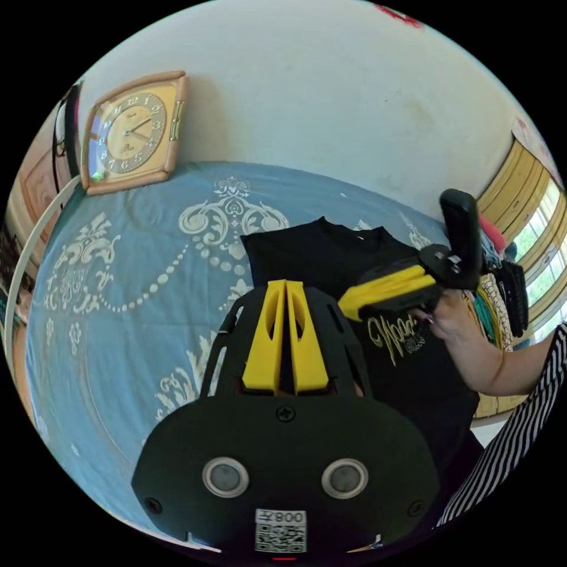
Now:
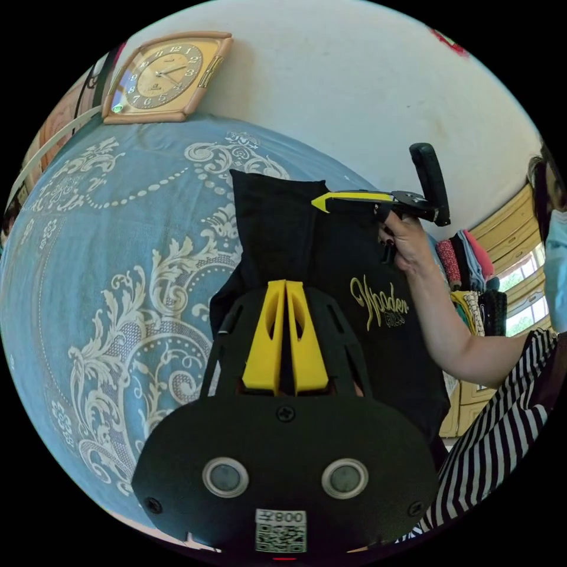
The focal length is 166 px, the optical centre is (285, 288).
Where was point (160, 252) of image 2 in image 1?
[194, 352]
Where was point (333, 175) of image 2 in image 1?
[330, 198]
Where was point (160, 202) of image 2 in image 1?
[175, 296]
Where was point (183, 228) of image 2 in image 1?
[206, 322]
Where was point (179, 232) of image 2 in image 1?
[203, 327]
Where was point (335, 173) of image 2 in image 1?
[330, 196]
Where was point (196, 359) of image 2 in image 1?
hidden
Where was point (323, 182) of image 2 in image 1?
[323, 217]
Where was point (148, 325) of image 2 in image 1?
hidden
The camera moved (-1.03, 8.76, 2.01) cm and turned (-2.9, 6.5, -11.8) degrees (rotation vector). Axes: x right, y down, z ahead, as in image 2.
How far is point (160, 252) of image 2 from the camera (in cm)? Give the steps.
Same point in image 1: (194, 352)
Lens distortion: too large to triangulate
Depth ≈ 15.8 cm
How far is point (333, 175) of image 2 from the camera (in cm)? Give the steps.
Same point in image 1: (330, 198)
Lens distortion: too large to triangulate
Depth ≈ 45.3 cm
